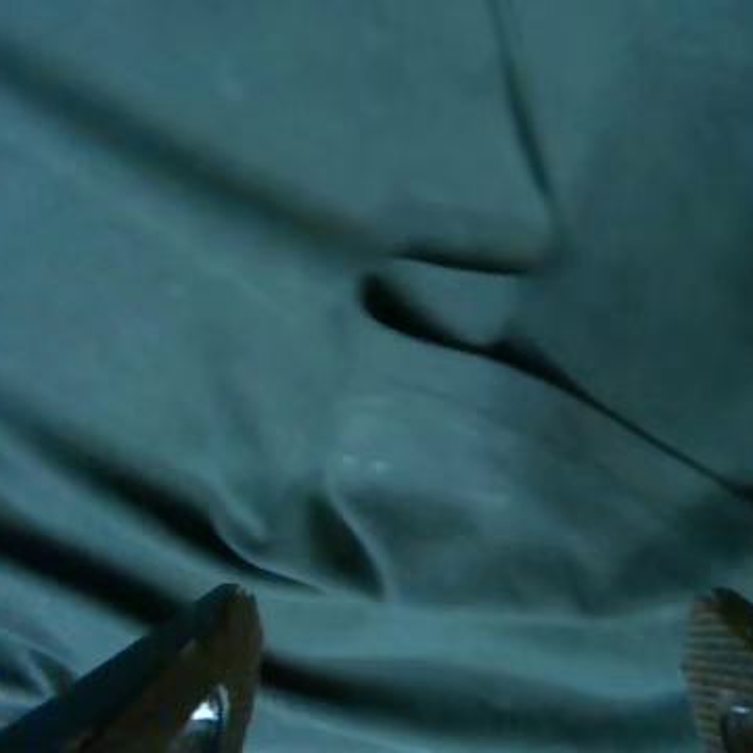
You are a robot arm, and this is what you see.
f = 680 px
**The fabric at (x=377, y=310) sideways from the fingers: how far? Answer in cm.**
2.6 cm left, approximately.

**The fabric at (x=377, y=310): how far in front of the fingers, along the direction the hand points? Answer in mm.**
Looks like 101 mm.

